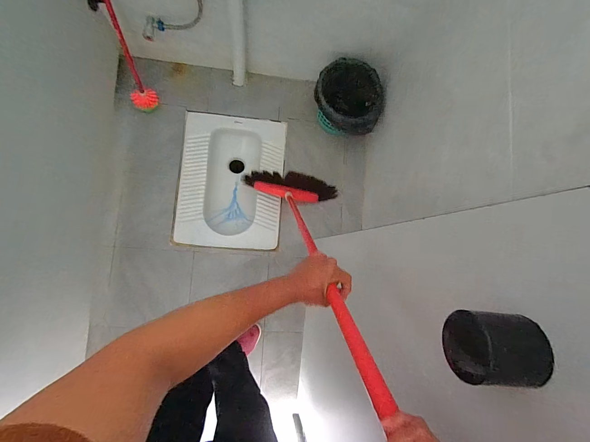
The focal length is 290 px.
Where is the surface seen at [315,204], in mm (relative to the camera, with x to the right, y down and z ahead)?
(93, -74, 1320)

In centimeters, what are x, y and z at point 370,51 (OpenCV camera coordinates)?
(29.2, -65.3, 110.4)

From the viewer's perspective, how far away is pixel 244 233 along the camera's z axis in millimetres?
1291

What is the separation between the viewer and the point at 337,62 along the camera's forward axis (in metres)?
1.13

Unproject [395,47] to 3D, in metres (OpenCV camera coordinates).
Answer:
(0.364, -0.627, 1.034)

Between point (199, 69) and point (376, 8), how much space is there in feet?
2.41

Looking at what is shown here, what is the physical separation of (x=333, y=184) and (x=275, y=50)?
628 mm

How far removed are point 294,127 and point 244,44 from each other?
0.38 m

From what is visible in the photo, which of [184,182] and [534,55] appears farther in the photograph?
[184,182]

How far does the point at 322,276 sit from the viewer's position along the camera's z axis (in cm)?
47.5

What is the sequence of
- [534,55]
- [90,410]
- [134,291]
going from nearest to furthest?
[90,410] < [534,55] < [134,291]

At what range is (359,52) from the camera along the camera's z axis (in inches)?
44.69

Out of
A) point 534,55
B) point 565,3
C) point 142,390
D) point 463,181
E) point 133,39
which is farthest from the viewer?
point 133,39

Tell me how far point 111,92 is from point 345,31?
3.116 feet

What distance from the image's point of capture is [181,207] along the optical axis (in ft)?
4.09

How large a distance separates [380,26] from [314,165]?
0.57 metres

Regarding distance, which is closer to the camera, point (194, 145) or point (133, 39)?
point (133, 39)

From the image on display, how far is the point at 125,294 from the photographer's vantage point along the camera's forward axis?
1183 mm

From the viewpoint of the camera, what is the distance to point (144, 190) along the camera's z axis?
1.24 meters

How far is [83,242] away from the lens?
1052 mm

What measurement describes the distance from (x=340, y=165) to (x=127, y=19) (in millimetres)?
940

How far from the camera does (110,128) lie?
3.815 feet

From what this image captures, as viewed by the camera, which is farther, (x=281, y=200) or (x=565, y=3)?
(x=281, y=200)
